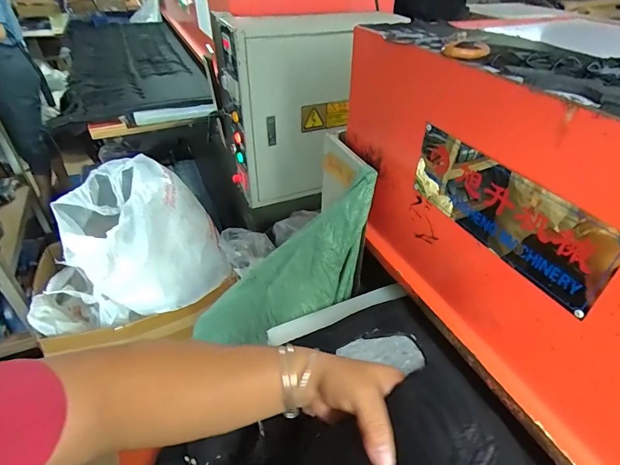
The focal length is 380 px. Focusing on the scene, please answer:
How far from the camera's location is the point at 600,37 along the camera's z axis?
2.155 ft

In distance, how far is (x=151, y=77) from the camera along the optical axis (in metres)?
1.47

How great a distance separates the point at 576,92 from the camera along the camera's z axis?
357 millimetres

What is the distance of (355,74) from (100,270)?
33.04 inches

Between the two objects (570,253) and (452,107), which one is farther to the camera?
(452,107)

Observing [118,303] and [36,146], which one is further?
[36,146]

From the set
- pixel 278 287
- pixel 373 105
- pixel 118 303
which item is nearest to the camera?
pixel 373 105

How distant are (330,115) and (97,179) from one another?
0.79m

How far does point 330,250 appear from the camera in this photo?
64.2cm

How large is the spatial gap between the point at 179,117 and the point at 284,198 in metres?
0.48

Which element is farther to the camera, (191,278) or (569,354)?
(191,278)

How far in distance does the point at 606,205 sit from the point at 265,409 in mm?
372

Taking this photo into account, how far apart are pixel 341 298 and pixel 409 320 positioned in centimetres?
12.7

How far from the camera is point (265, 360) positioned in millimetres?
379

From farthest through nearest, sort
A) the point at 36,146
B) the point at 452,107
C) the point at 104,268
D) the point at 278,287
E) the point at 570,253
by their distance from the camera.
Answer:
the point at 36,146 > the point at 104,268 > the point at 278,287 > the point at 452,107 > the point at 570,253

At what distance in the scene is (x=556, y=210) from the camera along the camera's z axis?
363mm

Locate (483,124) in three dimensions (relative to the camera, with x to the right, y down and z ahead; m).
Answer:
(0.224, -0.139, 0.477)

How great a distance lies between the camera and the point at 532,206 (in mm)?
382

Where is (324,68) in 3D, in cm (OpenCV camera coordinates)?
(3.9, -43.5, 100.3)

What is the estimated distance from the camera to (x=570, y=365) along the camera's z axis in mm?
392

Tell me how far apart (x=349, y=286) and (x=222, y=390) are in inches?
14.59

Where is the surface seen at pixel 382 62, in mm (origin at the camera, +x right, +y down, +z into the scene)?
(109, -254, 558)

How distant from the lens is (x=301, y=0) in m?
1.27
